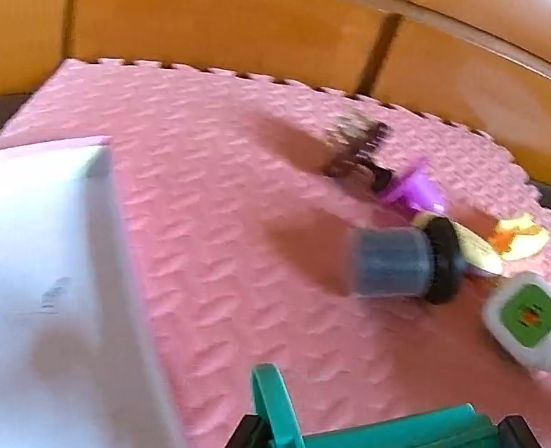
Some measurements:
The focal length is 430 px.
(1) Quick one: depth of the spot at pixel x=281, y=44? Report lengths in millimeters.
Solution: 488 millimeters
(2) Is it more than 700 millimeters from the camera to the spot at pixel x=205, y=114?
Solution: No
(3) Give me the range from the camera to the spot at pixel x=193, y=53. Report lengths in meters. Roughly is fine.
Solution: 0.49 meters
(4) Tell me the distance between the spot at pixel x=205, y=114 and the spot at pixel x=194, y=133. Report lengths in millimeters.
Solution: 40 millimeters
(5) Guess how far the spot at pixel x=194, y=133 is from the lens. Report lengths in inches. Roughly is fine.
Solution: 15 inches
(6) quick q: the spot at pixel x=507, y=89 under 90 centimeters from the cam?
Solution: Yes
